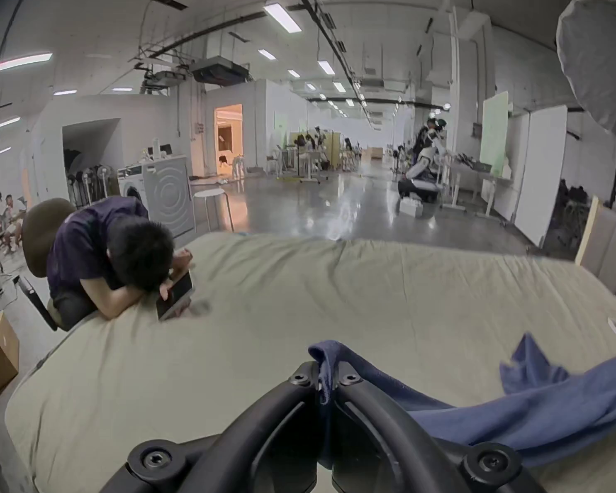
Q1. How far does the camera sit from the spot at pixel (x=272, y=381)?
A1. 36.7 cm

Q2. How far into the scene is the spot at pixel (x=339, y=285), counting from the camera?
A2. 65.1 cm

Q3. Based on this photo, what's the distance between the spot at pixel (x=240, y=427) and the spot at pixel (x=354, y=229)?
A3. 257.3 cm

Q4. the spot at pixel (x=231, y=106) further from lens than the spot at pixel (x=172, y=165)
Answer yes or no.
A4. yes

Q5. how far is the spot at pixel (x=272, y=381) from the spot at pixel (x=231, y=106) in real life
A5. 783.2 cm

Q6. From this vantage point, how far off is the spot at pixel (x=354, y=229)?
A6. 256.3 cm

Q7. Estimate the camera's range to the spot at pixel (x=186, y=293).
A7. 52.3 cm

